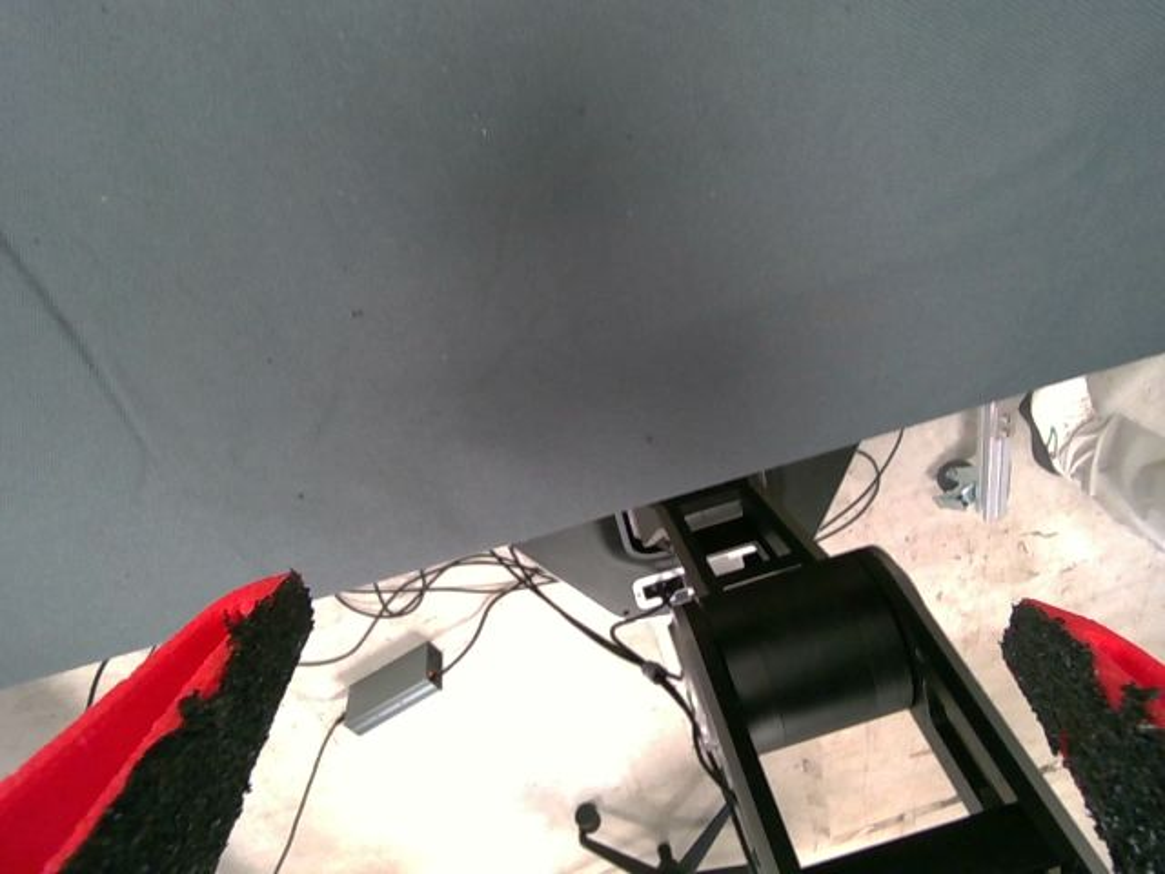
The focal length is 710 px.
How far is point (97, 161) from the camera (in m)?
0.16
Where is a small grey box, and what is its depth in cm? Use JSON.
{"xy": [394, 687], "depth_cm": 139.7}
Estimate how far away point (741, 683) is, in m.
0.49
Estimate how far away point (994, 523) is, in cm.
147.1
